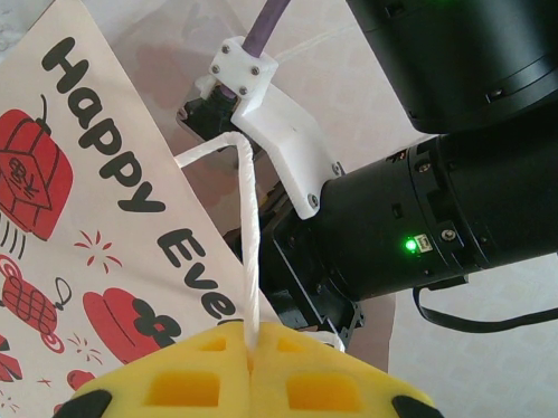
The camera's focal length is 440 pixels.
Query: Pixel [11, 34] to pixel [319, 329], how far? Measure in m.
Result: About 0.447m
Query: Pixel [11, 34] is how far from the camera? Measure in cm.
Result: About 42.7cm
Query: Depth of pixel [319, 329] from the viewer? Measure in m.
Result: About 0.170m
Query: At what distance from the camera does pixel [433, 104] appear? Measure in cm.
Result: About 14.1cm
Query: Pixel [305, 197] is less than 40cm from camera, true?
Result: Yes
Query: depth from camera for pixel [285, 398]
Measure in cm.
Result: About 6.6cm
